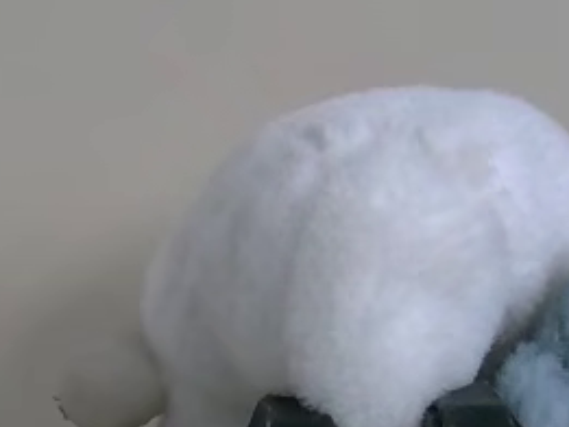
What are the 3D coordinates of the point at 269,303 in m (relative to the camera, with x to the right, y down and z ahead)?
(-0.002, 0.010, 0.096)

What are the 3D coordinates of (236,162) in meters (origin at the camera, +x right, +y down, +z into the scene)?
(-0.006, -0.006, 0.111)

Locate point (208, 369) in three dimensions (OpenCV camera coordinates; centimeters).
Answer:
(-1.0, 2.0, 10.7)

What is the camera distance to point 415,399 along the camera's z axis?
8.2cm

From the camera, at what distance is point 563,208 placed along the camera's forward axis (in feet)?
0.34

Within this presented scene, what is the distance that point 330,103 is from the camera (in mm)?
112

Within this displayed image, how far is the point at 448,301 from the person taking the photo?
0.09 metres

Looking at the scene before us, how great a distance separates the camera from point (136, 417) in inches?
4.64

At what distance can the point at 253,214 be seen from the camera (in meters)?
0.10

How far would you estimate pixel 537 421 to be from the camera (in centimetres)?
8.9

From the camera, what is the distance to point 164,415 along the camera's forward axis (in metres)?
0.12

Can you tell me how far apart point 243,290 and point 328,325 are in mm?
17

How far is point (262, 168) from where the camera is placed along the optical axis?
0.11 m
